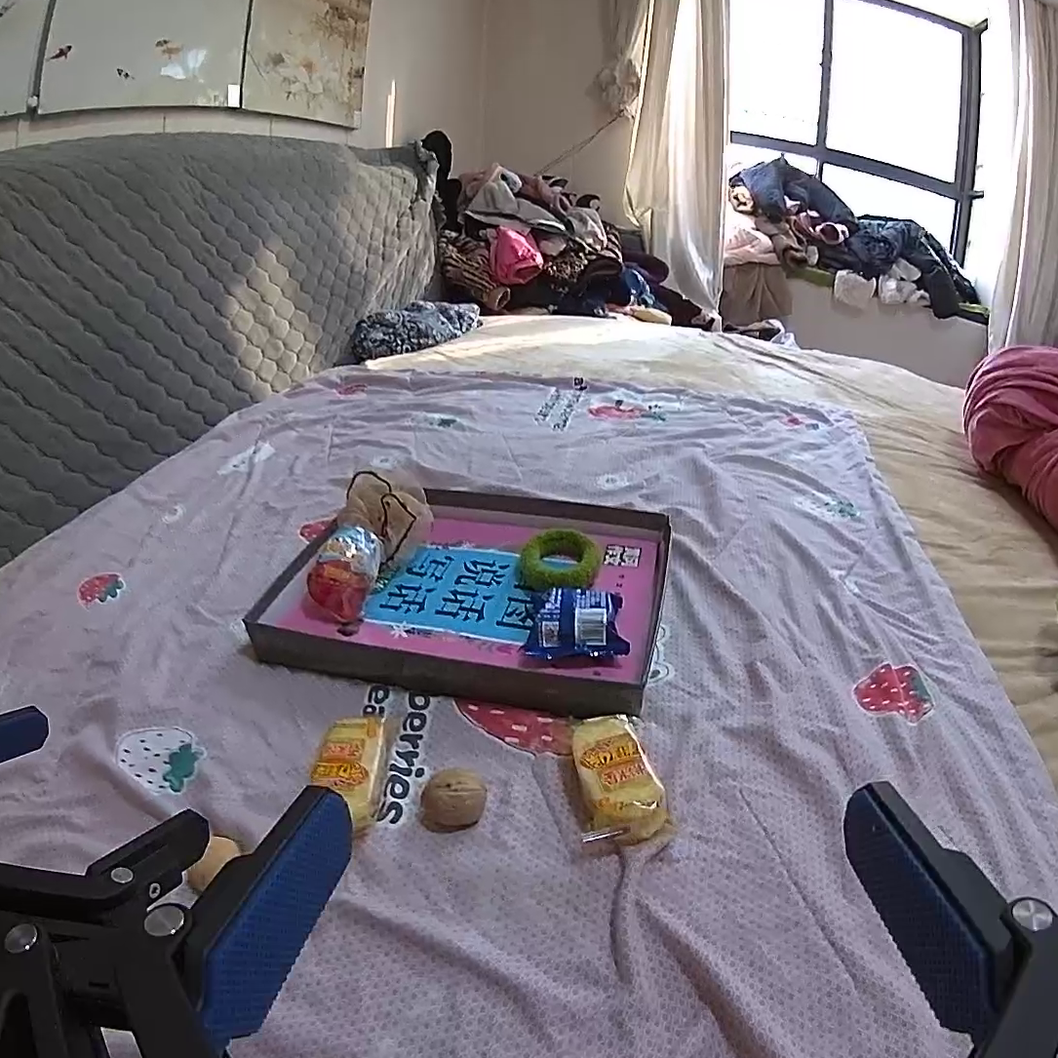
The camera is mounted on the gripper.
Question: Is the dark tray @ column 452, row 679 to the right of the yellow pack or to the left of it, in the image?
Answer: left

Question: Is the width of the yellow pack small enough for fingers that open to 0.08 m?
Answer: yes

